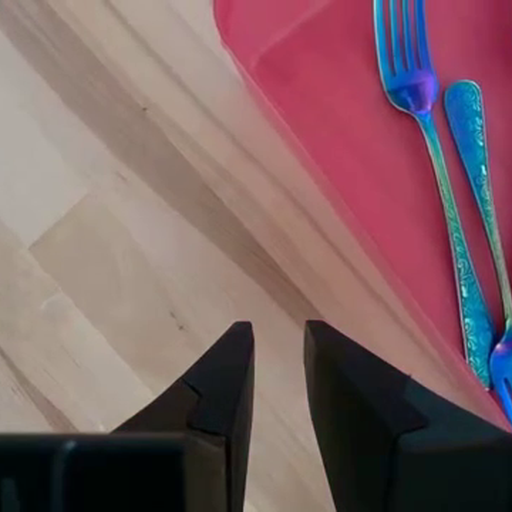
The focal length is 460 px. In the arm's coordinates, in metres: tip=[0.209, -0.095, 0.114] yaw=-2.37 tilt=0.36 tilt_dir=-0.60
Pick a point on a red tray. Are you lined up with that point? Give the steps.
Red tray: at (297, 41)
Going straight down, the gripper lands at: (280, 294)
Gap right in the picture ≈ 0.007 m
Gap up in the picture ≈ 0.125 m
Picture right, in the arm's axes = (cos(yaw), sin(yaw)) = (cos(-2.37), sin(-2.37)) = (-0.717, -0.697)
Picture up, in the arm's axes = (-sin(yaw), cos(yaw)) = (0.697, -0.717)
Move = gap right × picture right + gap up × picture up = 0.007 × (-0.717, -0.697) + 0.125 × (0.697, -0.717) = (0.082, -0.095) m
New position = tip + move = (0.209, -0.095) + (0.082, -0.095) = (0.291, -0.190) m
Length of the move = √(0.082² + (-0.095)²) = 0.125 m
Lined up (within 0.02 m)? 0.125 ≥ 0.02, so no
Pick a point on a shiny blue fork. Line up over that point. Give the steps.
Shiny blue fork: at (403, 49)
Going straight down, the gripper lands at: (280, 294)
Gap right in the picture ≈ 0.058 m
Gap up in the picture ≈ 0.120 m
Picture right, in the arm's axes = (cos(yaw), sin(yaw)) = (cos(-2.37), sin(-2.37)) = (-0.717, -0.697)
Picture up, in the arm's axes = (-sin(yaw), cos(yaw)) = (0.697, -0.717)
Move = gap right × picture right + gap up × picture up = 0.058 × (-0.717, -0.697) + 0.120 × (0.697, -0.717) = (0.042, -0.126) m
New position = tip + move = (0.209, -0.095) + (0.042, -0.126) = (0.251, -0.221) m
Length of the move = √(0.042² + (-0.126)²) = 0.133 m
Lined up before moving (within 0.02 m)? 0.133 ≥ 0.02, so no
